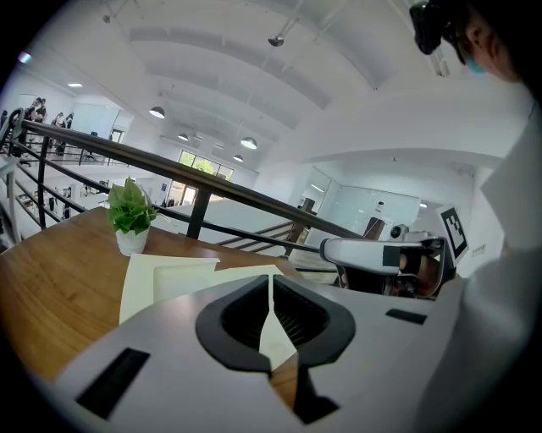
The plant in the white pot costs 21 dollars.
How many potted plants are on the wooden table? There is one potted plant on the table.
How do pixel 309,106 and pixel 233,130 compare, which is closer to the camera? Pixel 309,106.
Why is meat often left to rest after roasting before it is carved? Resting lets the juices settle back into the meat, so less of them run out when it is cut.
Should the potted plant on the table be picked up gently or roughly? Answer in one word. Gently
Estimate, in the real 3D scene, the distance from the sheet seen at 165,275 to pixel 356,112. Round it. Around 3.2 m.
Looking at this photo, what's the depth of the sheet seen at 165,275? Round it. Around 0.3 m.
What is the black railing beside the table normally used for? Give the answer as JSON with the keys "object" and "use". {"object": "railing", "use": "keeping people from falling over the edge"}
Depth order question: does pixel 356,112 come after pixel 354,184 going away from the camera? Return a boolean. False
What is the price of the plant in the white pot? 21 dollars
